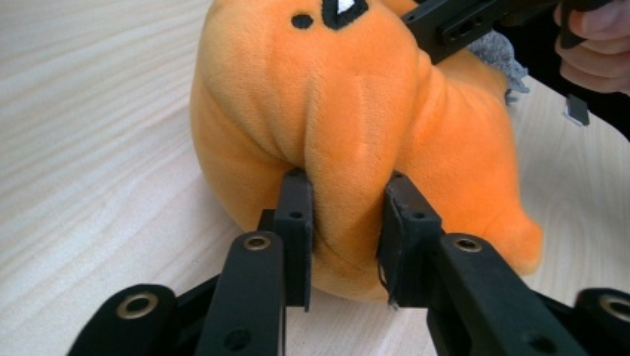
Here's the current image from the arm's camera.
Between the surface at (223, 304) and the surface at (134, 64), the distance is 19 centimeters.
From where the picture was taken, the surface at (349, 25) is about 9 centimeters away.
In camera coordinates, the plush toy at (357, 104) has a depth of 9 centimeters.
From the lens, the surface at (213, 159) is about 10 centimeters away.
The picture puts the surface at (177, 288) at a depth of 13 centimeters.
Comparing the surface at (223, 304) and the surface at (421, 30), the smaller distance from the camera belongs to the surface at (223, 304).
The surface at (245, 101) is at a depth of 9 centimeters.
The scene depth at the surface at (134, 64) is 19 centimeters.
